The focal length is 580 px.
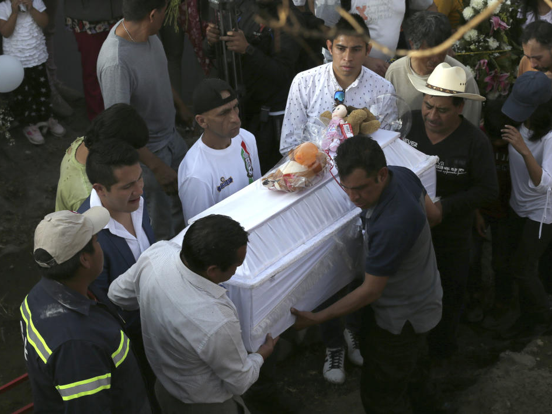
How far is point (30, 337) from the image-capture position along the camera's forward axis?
2110 millimetres

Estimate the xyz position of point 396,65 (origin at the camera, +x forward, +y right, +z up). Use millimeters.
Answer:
(4355, 910, 1073)

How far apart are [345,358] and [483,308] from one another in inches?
51.9

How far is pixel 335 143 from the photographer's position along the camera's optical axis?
10.4ft

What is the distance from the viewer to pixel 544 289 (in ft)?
14.5

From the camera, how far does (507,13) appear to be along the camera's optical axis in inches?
193

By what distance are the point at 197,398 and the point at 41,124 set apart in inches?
172

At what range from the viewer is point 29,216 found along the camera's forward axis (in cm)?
564

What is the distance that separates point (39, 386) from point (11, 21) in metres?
4.21

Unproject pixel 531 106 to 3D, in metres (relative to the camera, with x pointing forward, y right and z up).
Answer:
(3.75, 1.67, 0.65)

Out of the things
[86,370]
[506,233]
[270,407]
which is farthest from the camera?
[506,233]

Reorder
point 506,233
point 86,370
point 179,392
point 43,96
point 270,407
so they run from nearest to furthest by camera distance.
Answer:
point 86,370, point 179,392, point 270,407, point 506,233, point 43,96

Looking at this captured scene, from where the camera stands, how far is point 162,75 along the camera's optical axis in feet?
13.6

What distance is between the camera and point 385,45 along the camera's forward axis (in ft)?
16.4

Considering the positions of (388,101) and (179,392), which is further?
(388,101)

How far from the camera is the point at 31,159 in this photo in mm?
5952

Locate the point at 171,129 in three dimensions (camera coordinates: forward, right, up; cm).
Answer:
(436, -79, 58)

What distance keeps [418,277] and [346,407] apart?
1337mm

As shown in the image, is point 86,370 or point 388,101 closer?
point 86,370

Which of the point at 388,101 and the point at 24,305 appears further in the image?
the point at 388,101

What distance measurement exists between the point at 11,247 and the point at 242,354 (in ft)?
12.3

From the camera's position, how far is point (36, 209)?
571 centimetres

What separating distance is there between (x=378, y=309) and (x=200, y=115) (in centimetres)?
150
